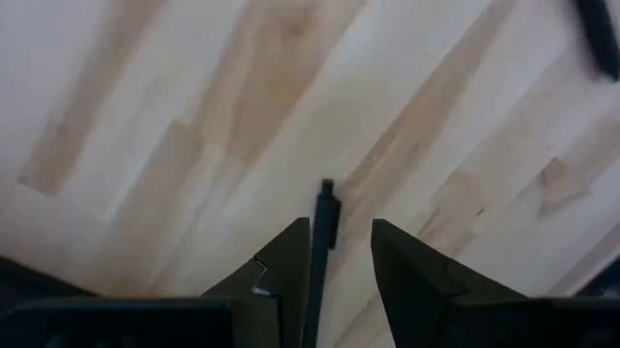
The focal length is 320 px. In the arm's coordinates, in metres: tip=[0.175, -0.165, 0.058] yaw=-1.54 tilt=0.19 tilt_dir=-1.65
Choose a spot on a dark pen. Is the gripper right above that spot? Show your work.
Dark pen: pixel (322, 241)
Where the gripper would land: (325, 201)
Offset right in the image ≈ -0.002 m
Offset up in the image ≈ -0.019 m
Image right, in the arm's axes = (cos(yaw), sin(yaw)) = (cos(-1.54), sin(-1.54)) = (0.031, -1.000)
Image up, in the arm's axes = (-sin(yaw), cos(yaw)) = (1.000, 0.031)
Move = offset right × image right + offset up × image up = -0.002 × (0.031, -1.000) + (-0.019) × (1.000, 0.031) = (-0.019, 0.001) m
Goal = tip + move = (0.175, -0.165) + (-0.019, 0.001) = (0.156, -0.164) m
Distance to move = √((-0.019)² + 0.001²) = 0.019 m
Lined up (within 0.02 m)? 0.019 < 0.02, so yes
